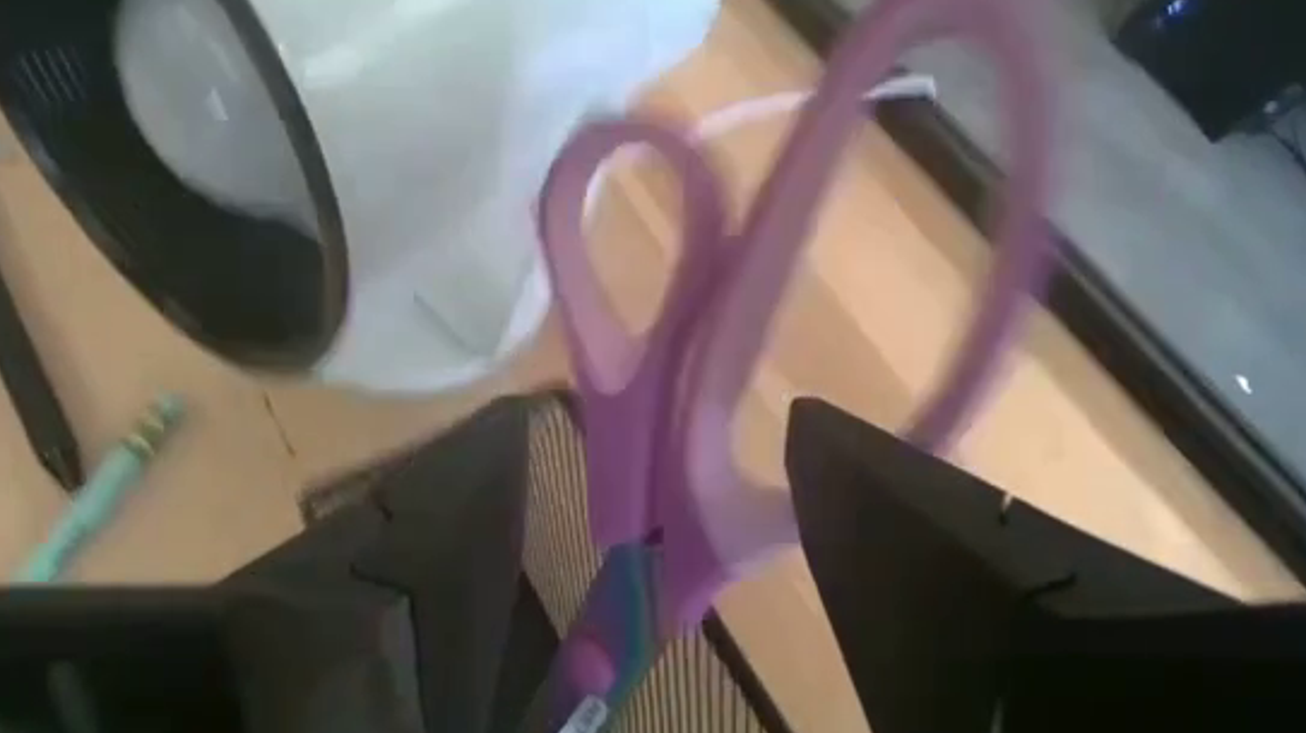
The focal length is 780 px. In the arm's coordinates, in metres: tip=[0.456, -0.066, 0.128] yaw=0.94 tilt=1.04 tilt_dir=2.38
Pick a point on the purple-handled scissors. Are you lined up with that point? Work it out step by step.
Purple-handled scissors: at (744, 311)
Going straight down, the gripper lands at: (622, 513)
Gap right in the image ≈ 0.009 m
Gap up in the image ≈ 0.018 m
Image right, in the arm's axes = (cos(yaw), sin(yaw)) = (cos(0.94), sin(0.94)) = (0.590, 0.808)
Image up, in the arm's axes = (-sin(yaw), cos(yaw)) = (-0.808, 0.590)
Move = gap right × image right + gap up × image up = 0.009 × (0.590, 0.808) + 0.018 × (-0.808, 0.590) = (-0.009, 0.018) m
New position = tip + move = (0.456, -0.066) + (-0.009, 0.018) = (0.447, -0.048) m
Length of the move = √((-0.009)² + 0.018²) = 0.02012 m
Lined up (within 0.02 m)? 0.02012 ≥ 0.02, so no
